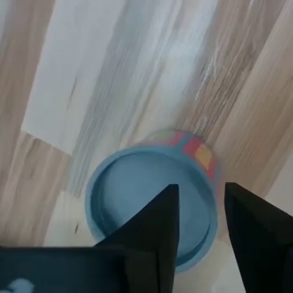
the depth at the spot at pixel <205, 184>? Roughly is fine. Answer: 11 cm
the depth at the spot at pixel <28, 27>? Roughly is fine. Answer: 18 cm
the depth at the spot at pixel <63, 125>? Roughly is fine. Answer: 19 cm
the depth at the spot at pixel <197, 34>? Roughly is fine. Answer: 15 cm
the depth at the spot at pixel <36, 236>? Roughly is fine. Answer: 22 cm
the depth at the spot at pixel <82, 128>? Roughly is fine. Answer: 19 cm
